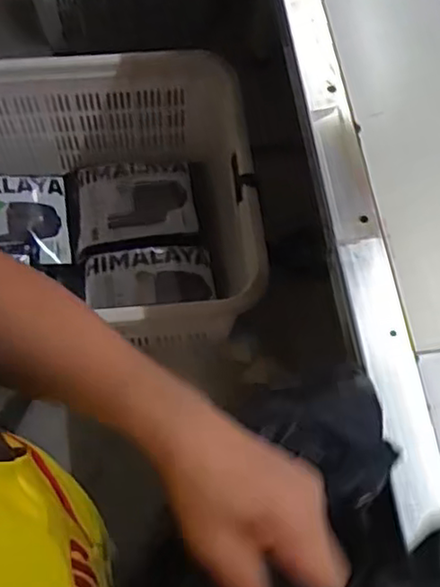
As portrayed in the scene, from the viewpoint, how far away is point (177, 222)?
1.39 metres

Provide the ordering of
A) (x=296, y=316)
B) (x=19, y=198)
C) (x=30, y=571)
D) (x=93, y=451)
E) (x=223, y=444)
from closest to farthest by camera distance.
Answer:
(x=30, y=571)
(x=223, y=444)
(x=93, y=451)
(x=19, y=198)
(x=296, y=316)

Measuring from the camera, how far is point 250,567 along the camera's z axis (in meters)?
0.32

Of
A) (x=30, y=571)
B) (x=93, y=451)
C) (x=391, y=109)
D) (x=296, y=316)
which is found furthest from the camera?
(x=296, y=316)

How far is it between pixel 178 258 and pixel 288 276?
0.28m

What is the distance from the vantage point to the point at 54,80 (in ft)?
4.29

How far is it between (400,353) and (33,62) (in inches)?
38.88

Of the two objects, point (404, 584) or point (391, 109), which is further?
point (391, 109)

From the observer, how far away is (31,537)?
1.019ft

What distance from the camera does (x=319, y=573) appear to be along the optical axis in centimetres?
31.0

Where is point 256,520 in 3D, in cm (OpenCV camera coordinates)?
(1.8, 11.0, 31.5)

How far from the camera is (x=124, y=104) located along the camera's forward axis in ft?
4.46

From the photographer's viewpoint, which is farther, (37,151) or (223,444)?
(37,151)

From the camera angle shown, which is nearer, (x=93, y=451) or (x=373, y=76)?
(x=373, y=76)

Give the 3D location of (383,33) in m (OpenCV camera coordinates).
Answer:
(0.191, -0.302, 0.782)

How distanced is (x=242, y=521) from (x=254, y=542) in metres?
0.01

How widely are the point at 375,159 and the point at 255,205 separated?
18.74 inches

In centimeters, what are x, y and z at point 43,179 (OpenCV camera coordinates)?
(-39.3, -25.2, 146.3)

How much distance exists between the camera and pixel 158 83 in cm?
132.4

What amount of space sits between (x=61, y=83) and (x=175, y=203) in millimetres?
328

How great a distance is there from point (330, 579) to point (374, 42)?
2.114 ft

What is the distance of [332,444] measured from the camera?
1.482 feet

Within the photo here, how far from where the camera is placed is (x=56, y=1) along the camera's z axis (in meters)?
1.64
